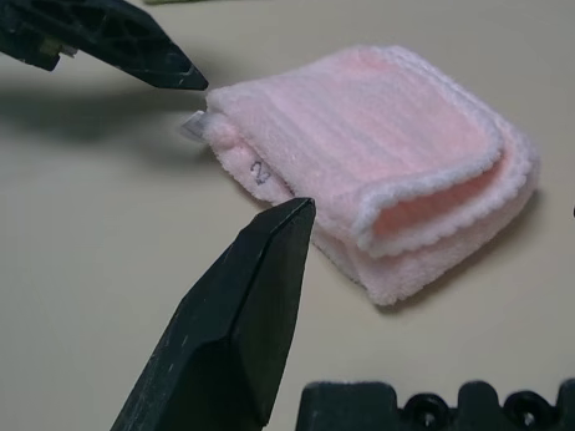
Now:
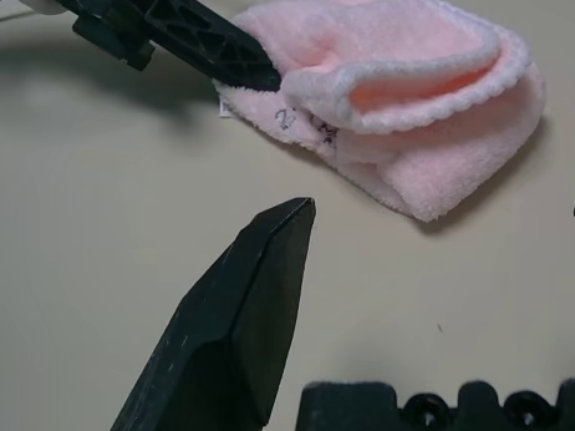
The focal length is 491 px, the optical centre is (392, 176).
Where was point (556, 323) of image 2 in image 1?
out of view
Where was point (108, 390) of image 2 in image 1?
out of view
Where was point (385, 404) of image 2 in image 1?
on the gripper
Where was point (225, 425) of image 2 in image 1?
on the gripper
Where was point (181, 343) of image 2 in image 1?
on the gripper
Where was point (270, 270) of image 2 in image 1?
on the gripper
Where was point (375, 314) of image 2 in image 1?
out of view
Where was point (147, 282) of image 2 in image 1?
hidden
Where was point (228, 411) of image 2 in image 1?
on the gripper
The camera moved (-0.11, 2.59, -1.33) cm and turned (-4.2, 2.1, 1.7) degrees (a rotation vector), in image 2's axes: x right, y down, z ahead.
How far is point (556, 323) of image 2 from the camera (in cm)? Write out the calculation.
Match in image 1: out of view, so can't triangulate
Depth by eye: about 19.4 cm
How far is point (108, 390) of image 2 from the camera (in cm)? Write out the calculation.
Match in image 1: out of view, so can't triangulate
Depth by eye: about 16.4 cm
